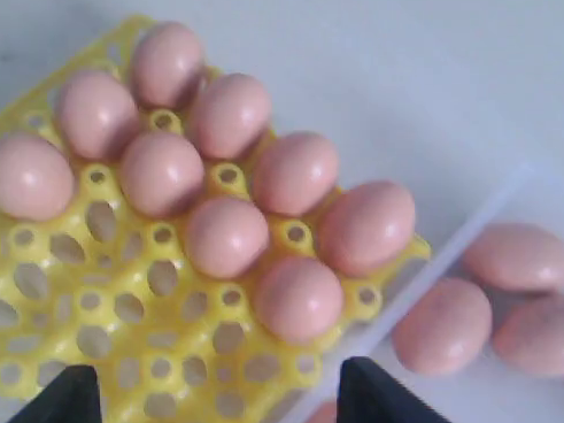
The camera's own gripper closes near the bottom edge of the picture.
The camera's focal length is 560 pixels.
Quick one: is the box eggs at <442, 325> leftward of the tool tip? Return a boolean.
False
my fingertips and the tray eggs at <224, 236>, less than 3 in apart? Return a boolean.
False
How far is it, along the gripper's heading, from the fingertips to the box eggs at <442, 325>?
It's 14.5 cm.
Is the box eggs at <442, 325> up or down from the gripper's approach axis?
Go down.
